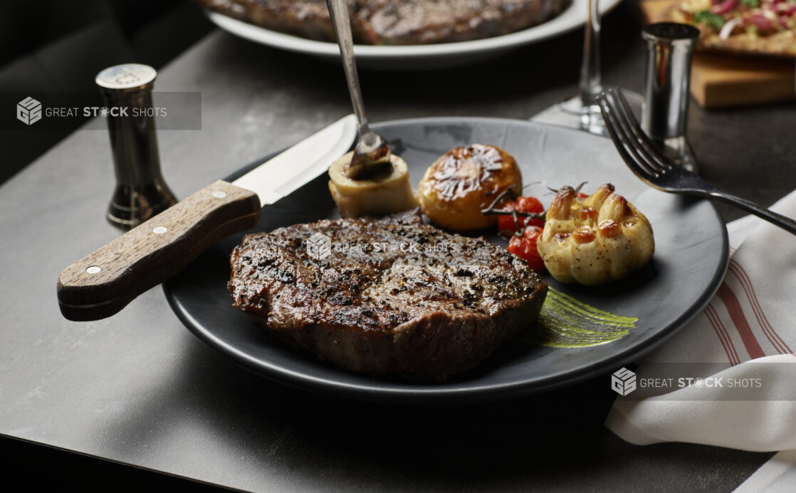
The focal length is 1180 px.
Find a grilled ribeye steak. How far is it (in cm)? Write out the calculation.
Position in the image: (385, 295)
Endpoints: (230, 278), (538, 309)
Apparent size = √((538 − 230)² + (309 − 278)²) = 310 px
Actual size ≈ 14.3 cm
Distance = focal length × actual size ÷ apparent size = 1180 × 14.3 ÷ 310 = 54.4 cm
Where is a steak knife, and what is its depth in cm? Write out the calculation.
Position in the image: (194, 227)
Endpoints: (60, 305), (356, 127)
Apparent size = √((356 − 60)² + (305 − 127)²) = 345 px
Actual size ≈ 17.0 cm
Distance = focal length × actual size ÷ apparent size = 1180 × 17.0 ÷ 345 = 58.1 cm
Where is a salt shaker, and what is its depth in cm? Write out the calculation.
Position in the image: (134, 145)
Endpoints: (126, 63), (142, 221)
Apparent size = √((142 − 126)² + (221 − 63)²) = 159 px
Actual size ≈ 9.0 cm
Distance = focal length × actual size ÷ apparent size = 1180 × 9.0 ÷ 159 = 66.8 cm
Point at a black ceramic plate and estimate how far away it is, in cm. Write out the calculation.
Position in the image: (514, 360)
Endpoints: (176, 309), (725, 237)
Apparent size = √((725 − 176)² + (309 − 237)²) = 554 px
Actual size ≈ 27.2 cm
Distance = focal length × actual size ÷ apparent size = 1180 × 27.2 ÷ 554 = 57.9 cm
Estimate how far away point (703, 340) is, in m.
0.553
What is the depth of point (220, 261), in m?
0.608
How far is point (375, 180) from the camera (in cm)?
65.6
